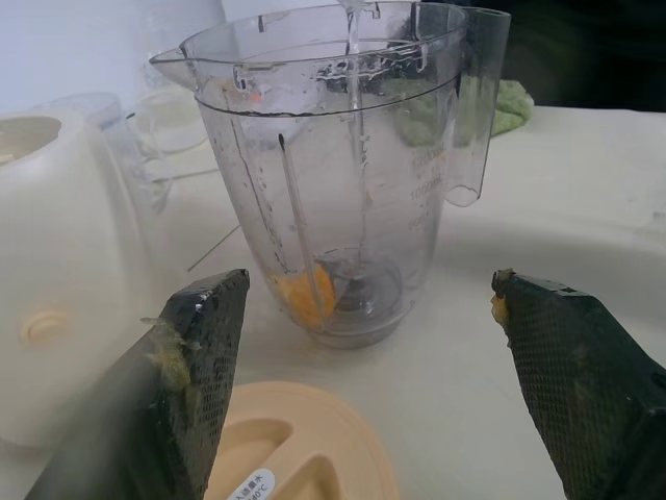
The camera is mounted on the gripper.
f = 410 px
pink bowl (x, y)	Not in the image.
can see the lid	Yes.
